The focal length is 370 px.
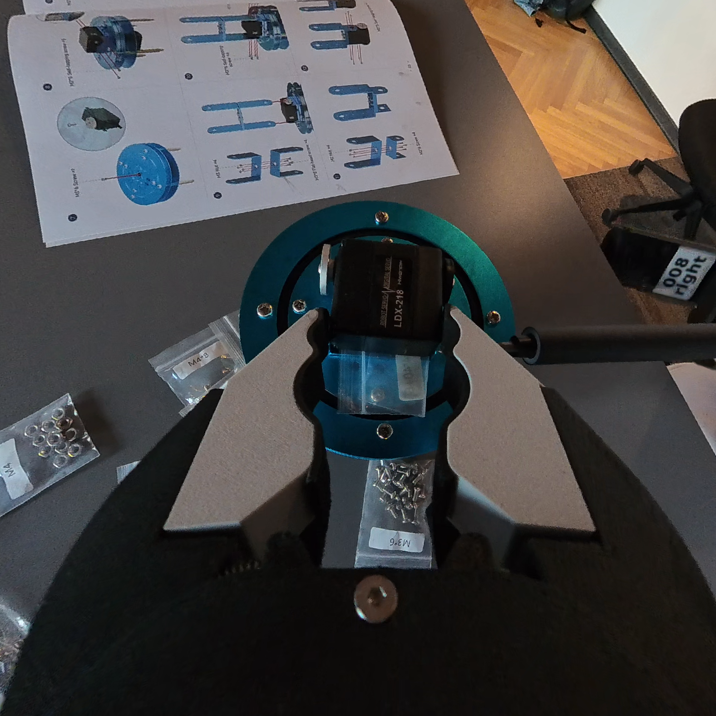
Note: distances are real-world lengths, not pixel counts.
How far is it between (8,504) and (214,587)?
0.21 meters

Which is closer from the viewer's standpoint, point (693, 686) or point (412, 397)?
point (693, 686)

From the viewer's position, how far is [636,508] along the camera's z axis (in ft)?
0.20

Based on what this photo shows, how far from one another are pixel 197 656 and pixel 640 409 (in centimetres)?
27.7

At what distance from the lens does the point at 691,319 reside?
0.26 m

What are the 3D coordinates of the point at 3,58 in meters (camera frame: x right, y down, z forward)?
(-0.256, -0.219, 0.280)

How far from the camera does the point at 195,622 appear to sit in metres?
0.05

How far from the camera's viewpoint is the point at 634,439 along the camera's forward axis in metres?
0.23

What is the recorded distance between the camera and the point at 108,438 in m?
0.21

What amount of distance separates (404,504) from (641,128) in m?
2.69

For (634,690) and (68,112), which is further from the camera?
(68,112)

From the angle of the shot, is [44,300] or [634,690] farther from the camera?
[44,300]

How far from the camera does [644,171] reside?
179.5 cm

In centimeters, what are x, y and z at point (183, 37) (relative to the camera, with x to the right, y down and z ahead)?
(-12.8, -24.0, 27.5)

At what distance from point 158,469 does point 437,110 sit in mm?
333

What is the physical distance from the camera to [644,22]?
5.895 ft

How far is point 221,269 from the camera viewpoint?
24.4cm
